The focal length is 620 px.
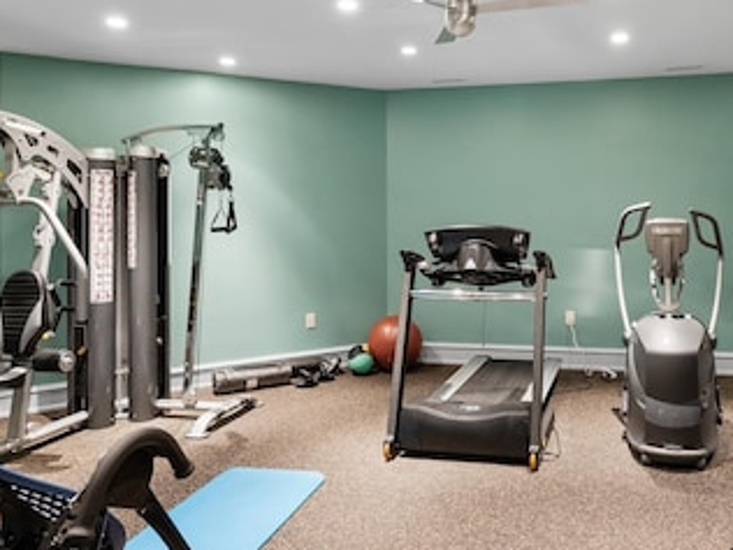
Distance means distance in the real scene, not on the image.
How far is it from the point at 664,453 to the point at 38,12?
14.8 feet

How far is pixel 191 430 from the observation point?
4355mm

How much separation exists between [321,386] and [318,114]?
96.6 inches

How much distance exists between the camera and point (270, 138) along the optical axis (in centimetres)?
571

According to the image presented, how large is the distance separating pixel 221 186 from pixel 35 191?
52.1 inches

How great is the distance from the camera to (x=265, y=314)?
580 centimetres

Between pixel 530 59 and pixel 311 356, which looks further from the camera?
pixel 311 356

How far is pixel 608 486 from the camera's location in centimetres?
313

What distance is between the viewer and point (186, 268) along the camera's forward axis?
5474mm

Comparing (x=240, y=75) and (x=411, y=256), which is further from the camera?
(x=240, y=75)

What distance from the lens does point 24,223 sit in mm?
5119

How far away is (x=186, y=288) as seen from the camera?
18.2 ft

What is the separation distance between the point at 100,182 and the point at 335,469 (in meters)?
2.49

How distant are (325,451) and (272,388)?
5.34 ft

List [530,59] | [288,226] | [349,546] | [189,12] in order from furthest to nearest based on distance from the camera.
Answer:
[288,226], [530,59], [189,12], [349,546]

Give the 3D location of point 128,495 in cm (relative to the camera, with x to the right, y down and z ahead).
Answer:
(-41, 39, 125)

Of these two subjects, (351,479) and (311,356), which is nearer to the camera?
(351,479)

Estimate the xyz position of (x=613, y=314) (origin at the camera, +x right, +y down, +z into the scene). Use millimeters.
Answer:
(2305, 365, 5469)

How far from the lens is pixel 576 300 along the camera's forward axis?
221 inches

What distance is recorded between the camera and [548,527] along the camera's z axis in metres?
2.77

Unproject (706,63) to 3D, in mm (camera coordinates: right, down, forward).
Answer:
(2851, -1765, 4669)

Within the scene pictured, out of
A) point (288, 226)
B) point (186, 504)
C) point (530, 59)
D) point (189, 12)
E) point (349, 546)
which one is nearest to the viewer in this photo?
point (349, 546)

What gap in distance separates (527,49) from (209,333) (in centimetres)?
351
